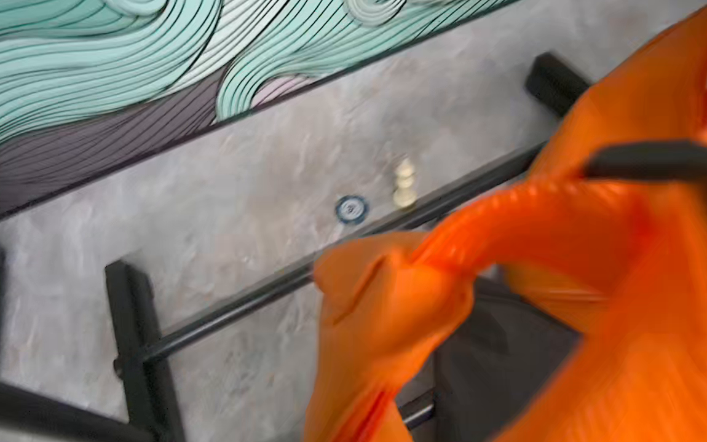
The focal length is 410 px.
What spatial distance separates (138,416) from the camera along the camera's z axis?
349 millimetres

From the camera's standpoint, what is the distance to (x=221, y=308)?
1.360 feet

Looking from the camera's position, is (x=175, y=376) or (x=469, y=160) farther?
(x=469, y=160)

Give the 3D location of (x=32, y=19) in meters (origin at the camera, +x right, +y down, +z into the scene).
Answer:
(-0.354, -0.207, 0.438)

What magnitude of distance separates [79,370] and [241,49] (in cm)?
42.3

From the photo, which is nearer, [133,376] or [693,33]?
[693,33]

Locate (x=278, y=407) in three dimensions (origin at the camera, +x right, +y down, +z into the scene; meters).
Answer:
(-0.073, 0.167, 0.382)

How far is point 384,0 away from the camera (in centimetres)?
61.7

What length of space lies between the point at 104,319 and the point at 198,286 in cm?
11.0

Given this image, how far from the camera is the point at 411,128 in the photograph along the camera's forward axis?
55.5cm

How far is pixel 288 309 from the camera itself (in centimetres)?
43.3

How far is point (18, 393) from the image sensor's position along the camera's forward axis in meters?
0.196

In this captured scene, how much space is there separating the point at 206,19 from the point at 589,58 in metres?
0.512

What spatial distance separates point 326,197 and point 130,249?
249mm

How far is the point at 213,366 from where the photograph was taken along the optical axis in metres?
0.406

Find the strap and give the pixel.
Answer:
(382,295)

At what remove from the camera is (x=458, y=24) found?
694mm

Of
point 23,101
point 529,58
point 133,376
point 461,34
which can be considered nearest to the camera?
point 133,376
